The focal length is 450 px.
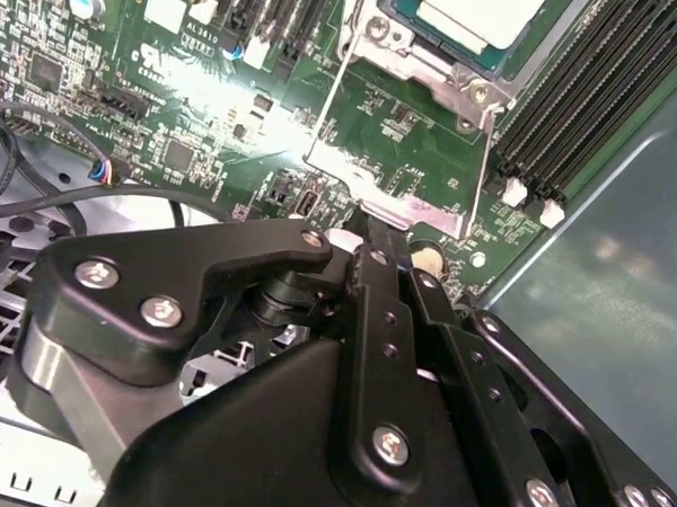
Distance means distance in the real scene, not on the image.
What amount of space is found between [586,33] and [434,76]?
58 mm

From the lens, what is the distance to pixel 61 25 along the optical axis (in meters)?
0.171

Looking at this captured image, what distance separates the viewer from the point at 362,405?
0.067 m

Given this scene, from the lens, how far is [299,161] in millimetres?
198

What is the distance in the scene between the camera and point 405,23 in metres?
0.161

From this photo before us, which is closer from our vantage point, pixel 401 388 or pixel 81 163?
pixel 401 388

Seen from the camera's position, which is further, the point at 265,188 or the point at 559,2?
the point at 265,188

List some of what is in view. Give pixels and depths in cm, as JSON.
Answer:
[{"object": "cpu", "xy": [481, 9], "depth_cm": 15.6}]

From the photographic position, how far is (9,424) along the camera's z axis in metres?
0.177

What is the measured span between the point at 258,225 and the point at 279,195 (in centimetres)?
10.1

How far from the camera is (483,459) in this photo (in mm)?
72

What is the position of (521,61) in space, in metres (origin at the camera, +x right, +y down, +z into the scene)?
(0.070, -0.074, 0.169)

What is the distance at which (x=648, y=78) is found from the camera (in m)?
0.171

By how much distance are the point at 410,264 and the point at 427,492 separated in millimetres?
78

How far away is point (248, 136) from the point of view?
0.633 ft

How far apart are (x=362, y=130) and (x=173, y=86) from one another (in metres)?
0.080

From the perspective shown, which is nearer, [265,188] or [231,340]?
[231,340]

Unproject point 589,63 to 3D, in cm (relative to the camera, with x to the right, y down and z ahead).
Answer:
(9.7, -7.4, 17.0)
